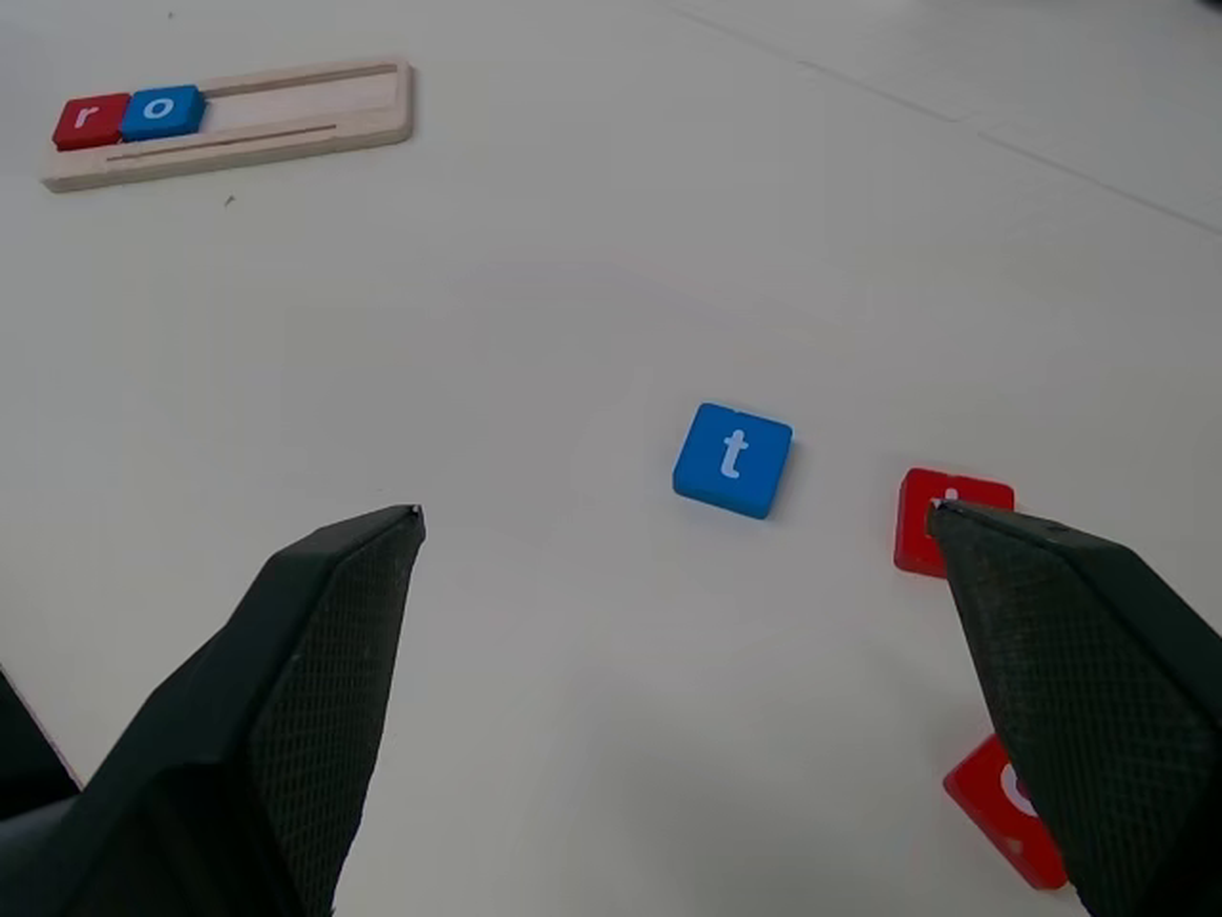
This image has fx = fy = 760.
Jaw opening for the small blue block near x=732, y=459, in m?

0.031 m.

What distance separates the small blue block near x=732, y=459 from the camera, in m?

0.227 m.

